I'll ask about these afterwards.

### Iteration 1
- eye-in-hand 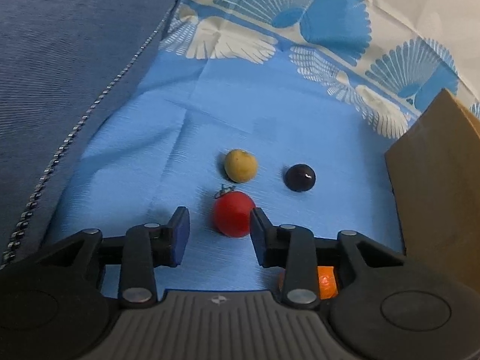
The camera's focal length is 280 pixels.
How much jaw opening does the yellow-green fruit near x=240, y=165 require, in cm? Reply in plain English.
That'd be about 2.8 cm.


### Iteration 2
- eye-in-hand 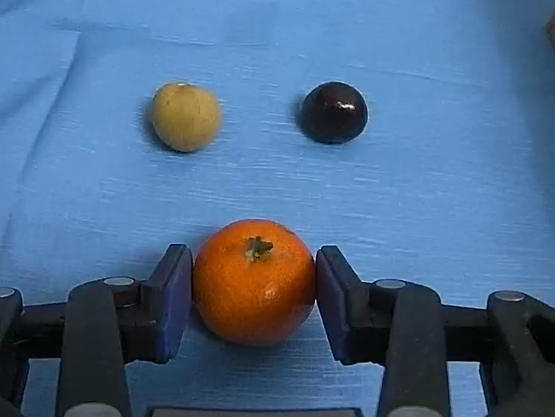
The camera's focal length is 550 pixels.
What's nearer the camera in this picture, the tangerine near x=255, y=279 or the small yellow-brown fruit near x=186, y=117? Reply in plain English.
Looks like the tangerine.

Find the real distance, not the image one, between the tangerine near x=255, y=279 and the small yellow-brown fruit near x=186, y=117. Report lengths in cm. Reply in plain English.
My estimate is 7.9 cm.

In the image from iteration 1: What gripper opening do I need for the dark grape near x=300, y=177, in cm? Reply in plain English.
roughly 3.0 cm

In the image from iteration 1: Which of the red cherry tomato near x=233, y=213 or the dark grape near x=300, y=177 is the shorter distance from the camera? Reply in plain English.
The red cherry tomato, it seems.

